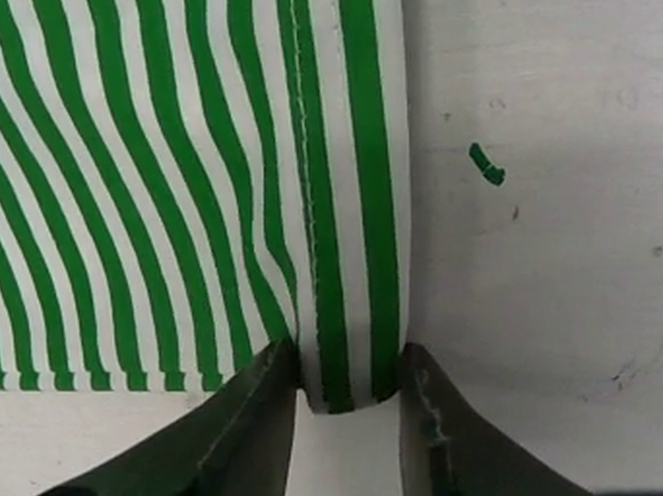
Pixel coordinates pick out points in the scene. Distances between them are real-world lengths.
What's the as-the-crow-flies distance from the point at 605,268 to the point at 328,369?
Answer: around 55 mm
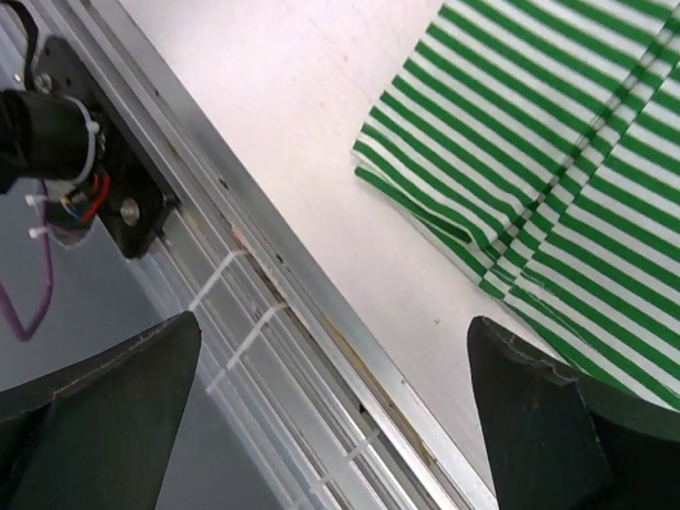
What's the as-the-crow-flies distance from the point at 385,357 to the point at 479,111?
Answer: around 139 mm
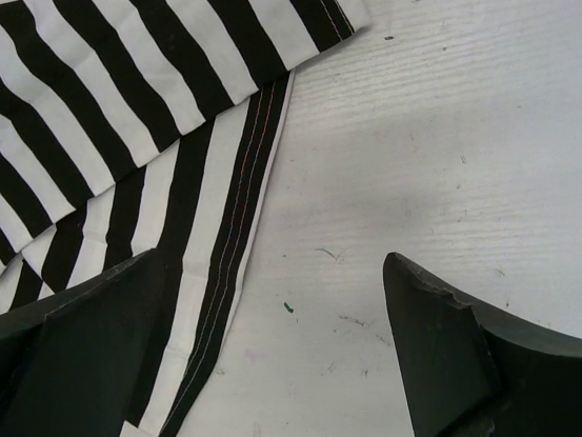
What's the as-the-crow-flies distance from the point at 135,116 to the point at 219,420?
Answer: around 219 mm
